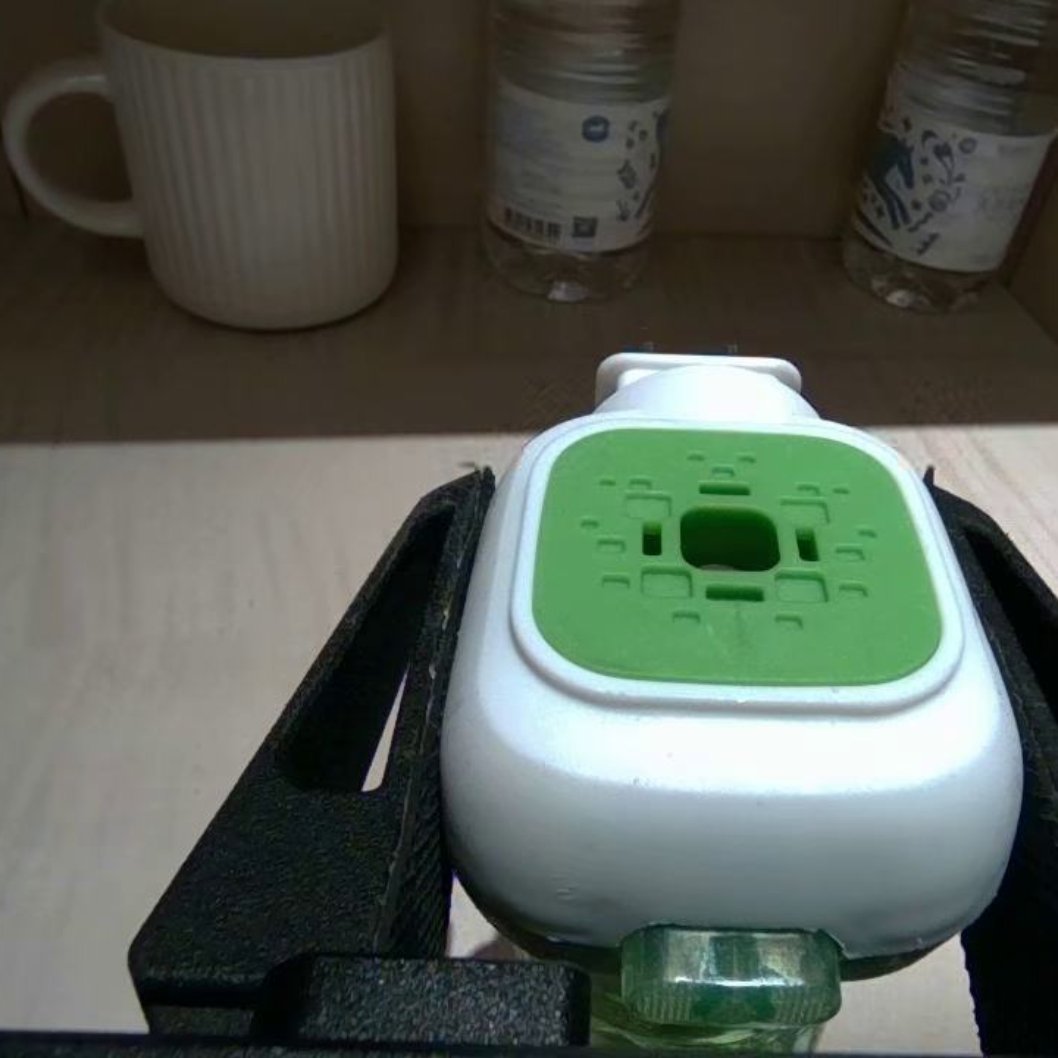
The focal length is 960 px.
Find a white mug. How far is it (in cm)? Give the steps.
Location: (246, 83)
Edges: (12, 164), (394, 164)
Span in the image = 394 − 12 = 382 px
True span ≈ 12.3 cm
Depth = focal length × true span / span in the image = 960 × 12.3 / 382 = 30.9 cm
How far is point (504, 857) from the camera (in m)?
0.075
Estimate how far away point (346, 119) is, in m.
0.311
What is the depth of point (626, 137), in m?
0.342
